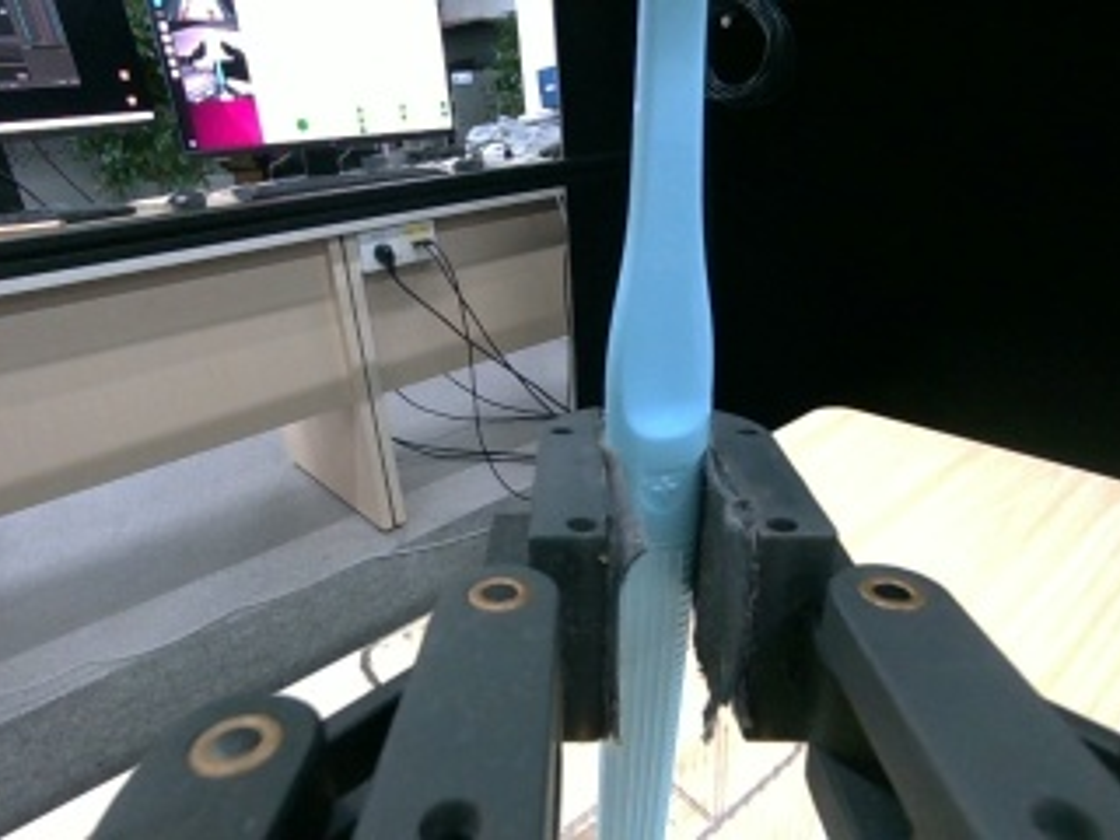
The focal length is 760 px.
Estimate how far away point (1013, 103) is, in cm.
94.3
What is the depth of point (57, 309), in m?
1.21
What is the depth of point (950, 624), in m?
0.07
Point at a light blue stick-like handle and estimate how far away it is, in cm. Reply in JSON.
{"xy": [656, 393], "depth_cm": 8.8}
